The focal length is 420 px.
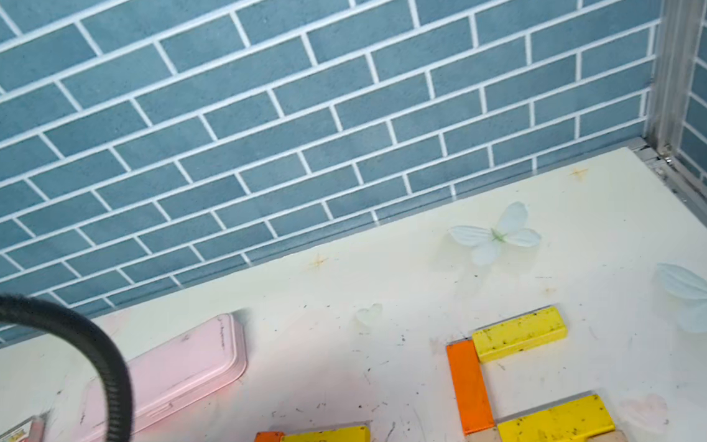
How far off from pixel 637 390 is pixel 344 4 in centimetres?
46.4

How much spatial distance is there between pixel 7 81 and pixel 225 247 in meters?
0.302

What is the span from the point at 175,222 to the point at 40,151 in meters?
0.169

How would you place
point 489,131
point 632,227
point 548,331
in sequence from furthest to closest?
point 489,131, point 632,227, point 548,331

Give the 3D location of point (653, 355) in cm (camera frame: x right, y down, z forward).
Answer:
(27.8, 11.6, 35.4)

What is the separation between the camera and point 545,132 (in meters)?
0.582

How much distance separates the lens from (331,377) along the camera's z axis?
1.528ft

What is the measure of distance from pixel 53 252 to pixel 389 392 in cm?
54.7

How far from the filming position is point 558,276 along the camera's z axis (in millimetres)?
452

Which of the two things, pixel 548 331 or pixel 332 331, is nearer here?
pixel 548 331

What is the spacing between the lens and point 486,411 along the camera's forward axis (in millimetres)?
361

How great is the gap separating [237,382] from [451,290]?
10.99 inches

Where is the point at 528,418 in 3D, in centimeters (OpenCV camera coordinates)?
(15.4, 16.3, 34.2)

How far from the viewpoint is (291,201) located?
632mm

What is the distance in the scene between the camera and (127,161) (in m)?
0.583

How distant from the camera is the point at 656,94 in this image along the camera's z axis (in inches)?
21.52

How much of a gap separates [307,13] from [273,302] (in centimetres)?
33.8

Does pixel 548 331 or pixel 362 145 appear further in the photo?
pixel 362 145

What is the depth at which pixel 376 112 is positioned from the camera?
1.822ft

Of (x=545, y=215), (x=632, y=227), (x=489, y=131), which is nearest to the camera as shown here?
(x=632, y=227)

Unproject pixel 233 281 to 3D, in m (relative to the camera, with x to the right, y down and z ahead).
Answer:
(-0.178, 0.089, 0.652)

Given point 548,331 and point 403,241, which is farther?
point 403,241

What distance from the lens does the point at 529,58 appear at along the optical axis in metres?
0.523
